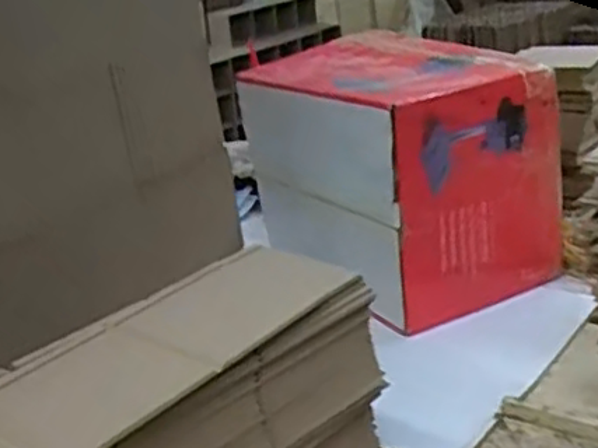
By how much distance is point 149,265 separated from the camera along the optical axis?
2.857ft

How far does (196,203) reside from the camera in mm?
898

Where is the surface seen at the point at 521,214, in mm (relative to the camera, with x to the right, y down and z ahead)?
(244, -10, 905)

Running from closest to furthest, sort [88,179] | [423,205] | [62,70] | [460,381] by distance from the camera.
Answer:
[62,70], [88,179], [423,205], [460,381]

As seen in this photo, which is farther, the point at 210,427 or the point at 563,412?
the point at 563,412

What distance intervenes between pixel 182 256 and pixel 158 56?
9.27 inches

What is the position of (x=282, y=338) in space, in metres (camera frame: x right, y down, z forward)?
(-0.011, 0.075, 0.544)

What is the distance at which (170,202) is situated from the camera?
854mm

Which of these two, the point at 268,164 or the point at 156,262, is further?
the point at 268,164

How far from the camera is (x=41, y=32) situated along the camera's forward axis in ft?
1.968

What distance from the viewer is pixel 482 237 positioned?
34.89 inches

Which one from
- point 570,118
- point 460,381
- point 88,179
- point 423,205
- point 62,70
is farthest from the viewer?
point 570,118

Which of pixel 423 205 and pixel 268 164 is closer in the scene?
pixel 423 205

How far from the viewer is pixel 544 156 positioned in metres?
0.896

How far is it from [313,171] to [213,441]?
0.493 m

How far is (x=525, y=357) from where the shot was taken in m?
0.953

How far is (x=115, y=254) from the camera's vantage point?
0.819 m

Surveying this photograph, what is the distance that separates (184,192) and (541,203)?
393 mm

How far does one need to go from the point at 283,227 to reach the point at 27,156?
492 millimetres

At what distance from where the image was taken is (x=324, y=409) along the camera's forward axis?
591 millimetres

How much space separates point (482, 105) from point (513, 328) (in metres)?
0.267

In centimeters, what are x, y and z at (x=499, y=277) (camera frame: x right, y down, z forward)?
(22.3, 6.0, 91.9)

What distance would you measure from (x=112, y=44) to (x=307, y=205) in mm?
389
